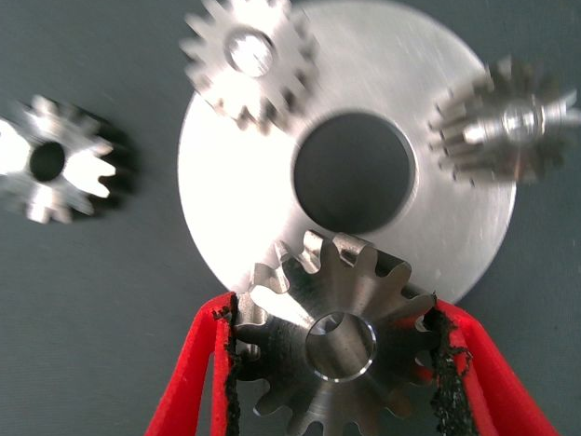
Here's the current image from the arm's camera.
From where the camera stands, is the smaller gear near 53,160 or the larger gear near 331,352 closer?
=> The larger gear
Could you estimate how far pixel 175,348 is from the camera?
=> 154 millimeters
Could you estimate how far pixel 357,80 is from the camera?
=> 147 millimeters
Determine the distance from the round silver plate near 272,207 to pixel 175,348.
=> 73 millimeters
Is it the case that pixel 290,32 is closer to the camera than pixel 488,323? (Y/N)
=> Y
